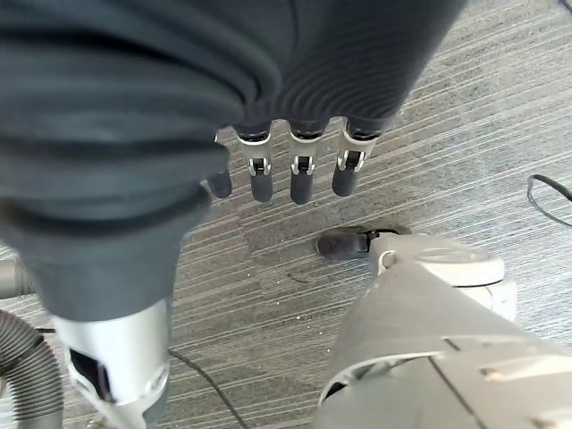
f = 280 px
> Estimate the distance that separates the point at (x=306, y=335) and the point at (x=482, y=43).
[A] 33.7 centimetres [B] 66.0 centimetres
[B]
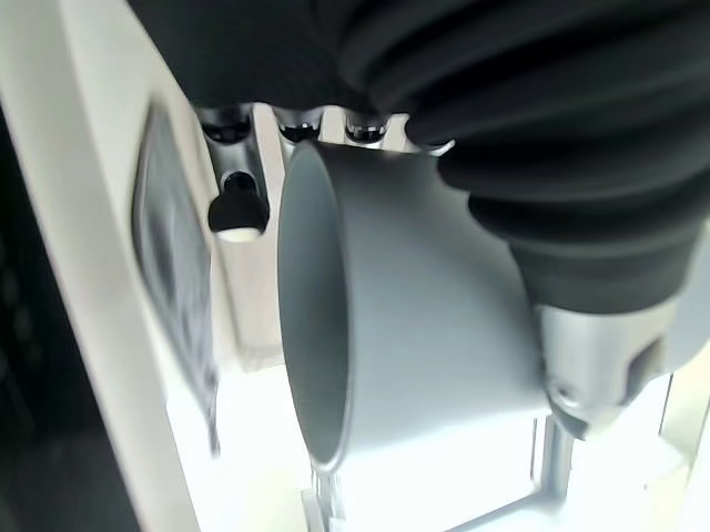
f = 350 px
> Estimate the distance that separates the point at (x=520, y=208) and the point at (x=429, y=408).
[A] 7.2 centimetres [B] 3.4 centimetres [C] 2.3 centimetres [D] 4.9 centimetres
[D]
